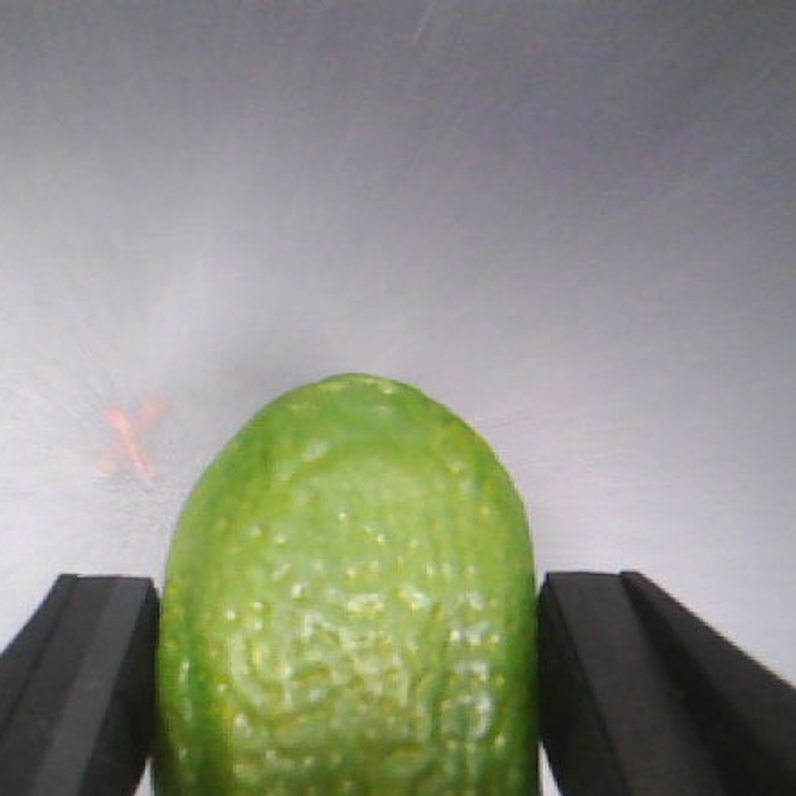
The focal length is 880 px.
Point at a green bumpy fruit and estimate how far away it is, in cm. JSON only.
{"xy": [346, 644], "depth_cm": 9.8}
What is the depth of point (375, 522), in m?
0.106
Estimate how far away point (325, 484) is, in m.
0.109
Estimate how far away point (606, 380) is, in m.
0.200
